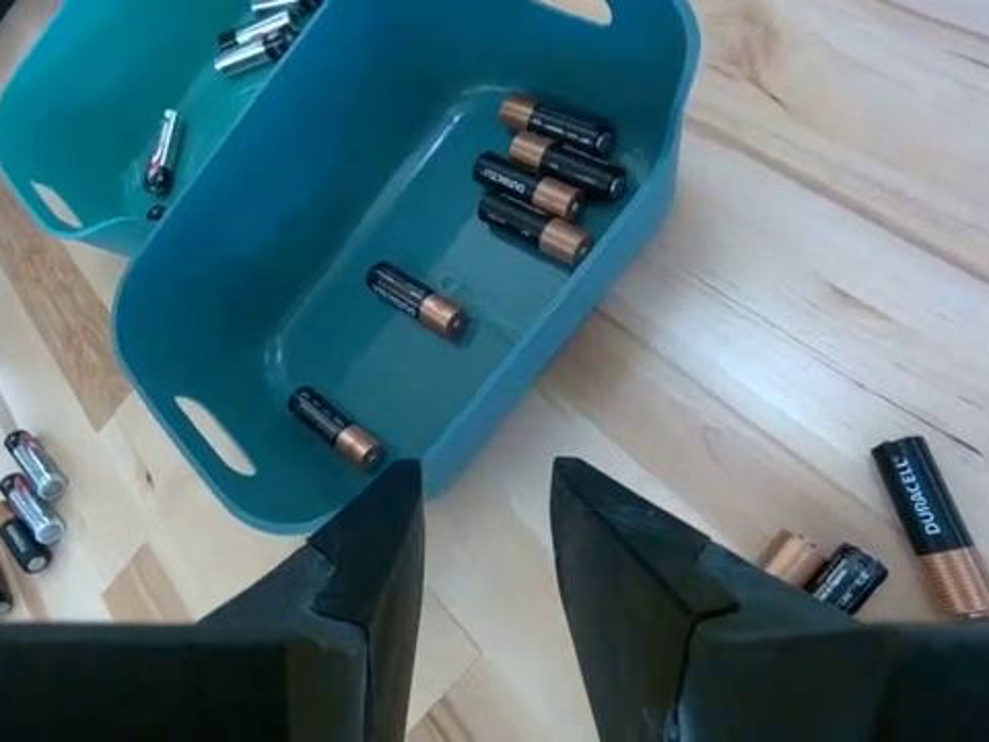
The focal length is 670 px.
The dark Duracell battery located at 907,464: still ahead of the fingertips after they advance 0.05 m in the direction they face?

Yes

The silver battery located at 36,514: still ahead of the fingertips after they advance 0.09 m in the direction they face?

Yes

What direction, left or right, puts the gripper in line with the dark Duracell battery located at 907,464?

Right

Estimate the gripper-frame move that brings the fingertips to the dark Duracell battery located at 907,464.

Right: 0.128 m; down: 0.033 m; forward: 0.073 m

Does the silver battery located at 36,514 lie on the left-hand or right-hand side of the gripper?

Left

